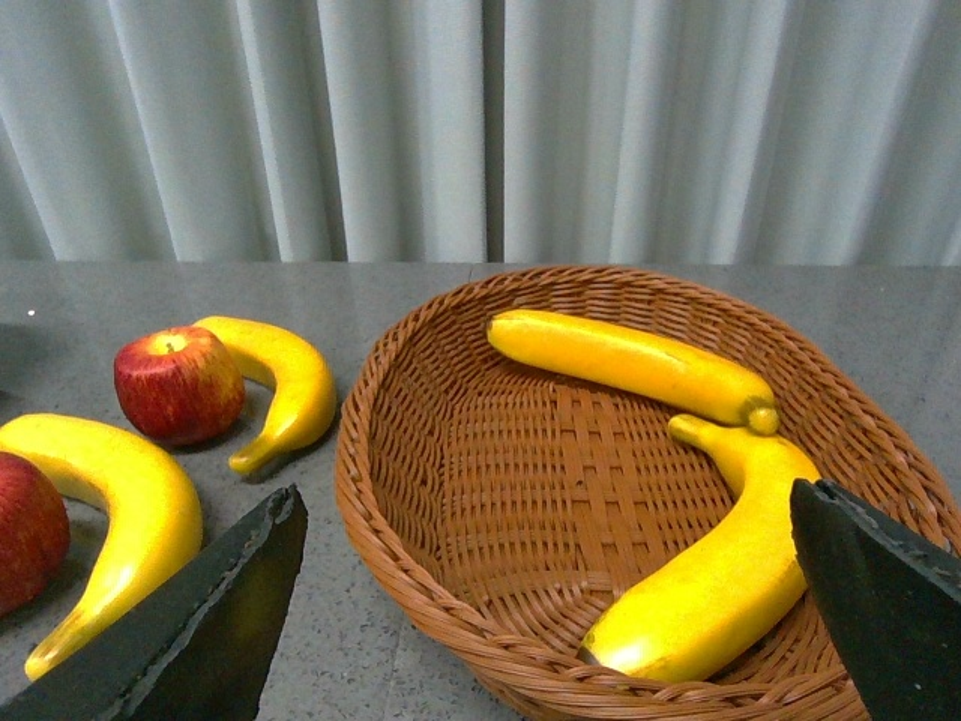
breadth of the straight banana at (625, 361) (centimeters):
3.9
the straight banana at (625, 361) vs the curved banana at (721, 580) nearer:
curved banana
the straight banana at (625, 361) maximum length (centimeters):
17.8
